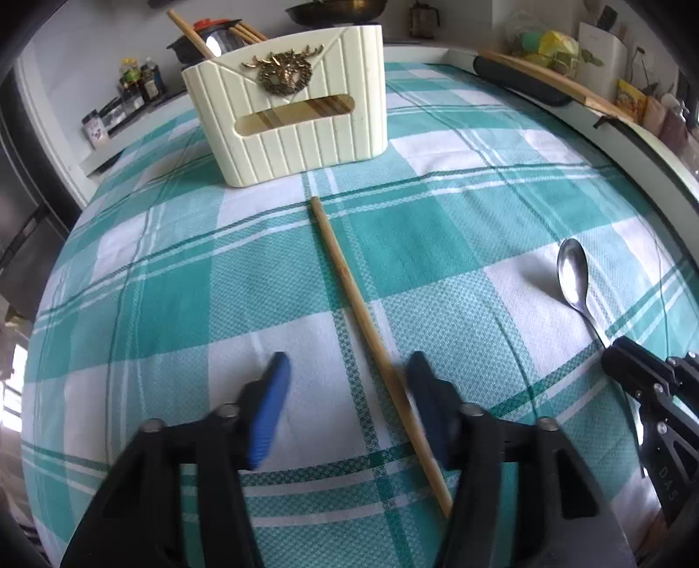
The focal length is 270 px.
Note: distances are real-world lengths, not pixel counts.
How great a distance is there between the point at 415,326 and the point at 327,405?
5.9cm

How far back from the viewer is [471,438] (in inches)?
2.48

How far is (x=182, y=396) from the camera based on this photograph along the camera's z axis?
0.404 feet

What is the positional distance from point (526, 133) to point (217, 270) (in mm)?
387

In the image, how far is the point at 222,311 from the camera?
15.2cm

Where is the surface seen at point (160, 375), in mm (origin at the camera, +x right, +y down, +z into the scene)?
(-114, 53, 131)

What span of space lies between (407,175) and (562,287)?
14.8cm

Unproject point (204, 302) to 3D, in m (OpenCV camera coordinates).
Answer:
(-0.092, 0.008, 0.157)

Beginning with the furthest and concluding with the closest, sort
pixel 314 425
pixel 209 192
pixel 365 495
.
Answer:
pixel 209 192 > pixel 314 425 > pixel 365 495

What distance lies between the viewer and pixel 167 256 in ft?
0.613

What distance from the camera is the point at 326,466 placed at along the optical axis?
0.100m

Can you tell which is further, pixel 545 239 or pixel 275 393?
pixel 545 239

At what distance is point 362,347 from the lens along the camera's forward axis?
131mm

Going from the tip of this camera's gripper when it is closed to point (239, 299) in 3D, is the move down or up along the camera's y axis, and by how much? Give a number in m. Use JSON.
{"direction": "up", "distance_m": 0.029}

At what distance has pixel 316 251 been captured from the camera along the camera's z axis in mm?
168

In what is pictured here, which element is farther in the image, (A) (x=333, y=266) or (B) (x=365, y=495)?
(A) (x=333, y=266)

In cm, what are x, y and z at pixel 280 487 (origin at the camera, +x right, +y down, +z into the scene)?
(-3.0, 9.0, 9.5)

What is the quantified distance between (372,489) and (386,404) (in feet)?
0.132

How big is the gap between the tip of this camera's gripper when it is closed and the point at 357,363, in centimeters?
0.7

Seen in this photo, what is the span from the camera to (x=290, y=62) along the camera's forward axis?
137mm

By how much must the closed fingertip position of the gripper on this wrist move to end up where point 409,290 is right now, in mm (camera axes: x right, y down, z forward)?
(34, -34, 16)

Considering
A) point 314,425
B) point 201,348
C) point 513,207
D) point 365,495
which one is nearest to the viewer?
point 365,495

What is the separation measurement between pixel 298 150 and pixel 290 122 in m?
0.028

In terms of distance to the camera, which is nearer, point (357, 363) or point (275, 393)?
point (275, 393)

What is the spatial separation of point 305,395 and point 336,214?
12.3cm

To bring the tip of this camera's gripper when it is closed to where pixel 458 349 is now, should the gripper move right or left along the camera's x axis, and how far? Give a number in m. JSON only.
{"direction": "right", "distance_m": 0.055}

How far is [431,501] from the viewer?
0.280 feet
